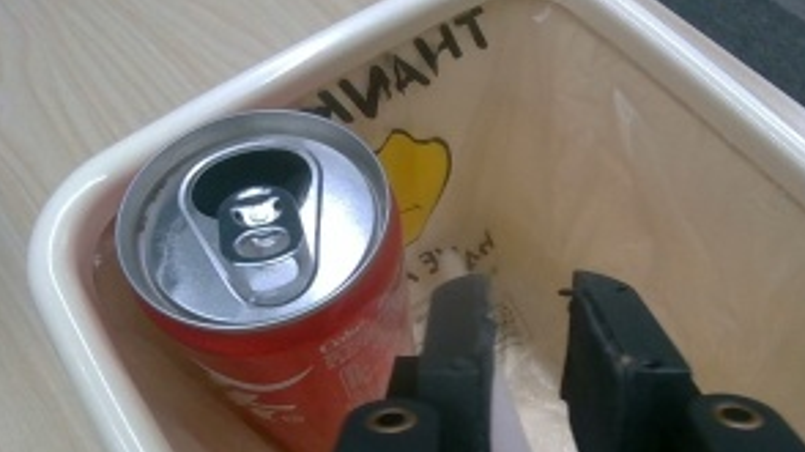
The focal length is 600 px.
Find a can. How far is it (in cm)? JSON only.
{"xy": [258, 228], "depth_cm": 11.9}
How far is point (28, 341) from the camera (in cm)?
26.0
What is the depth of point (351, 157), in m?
0.13
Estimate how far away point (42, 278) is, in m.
0.12
